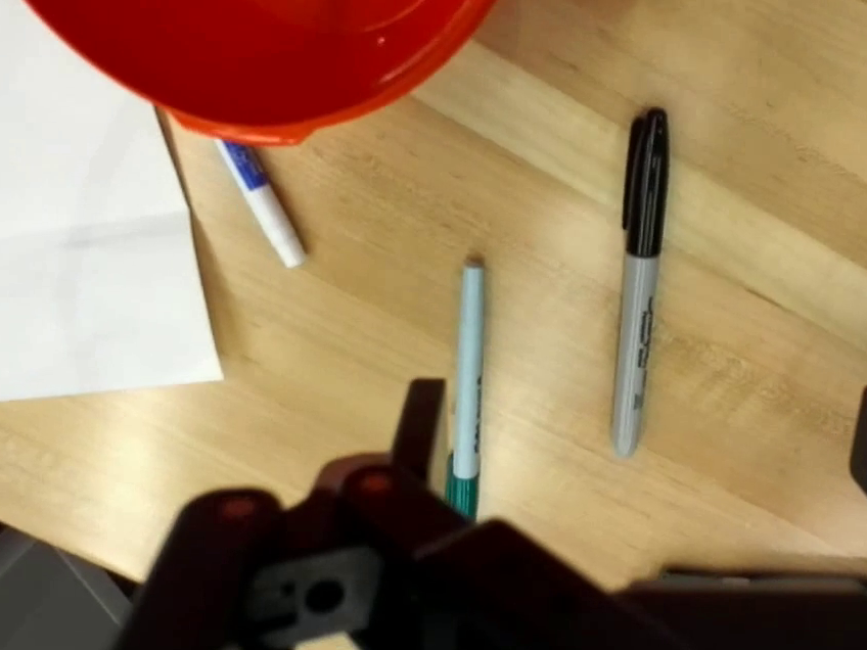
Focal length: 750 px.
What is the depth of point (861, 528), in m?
0.32
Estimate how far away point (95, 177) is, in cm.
27.6
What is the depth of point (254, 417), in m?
0.31
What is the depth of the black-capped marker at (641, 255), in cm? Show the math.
True size ~ 13.5 cm
Edge pixels: (628, 456), (651, 108)
Size in pixels = sqrt((651 - 628)**2 + (456 - 108)**2) = 349 px
Distance = focal length * true size / size in pixels = 750 * 13.5 / 349 = 29.0 cm
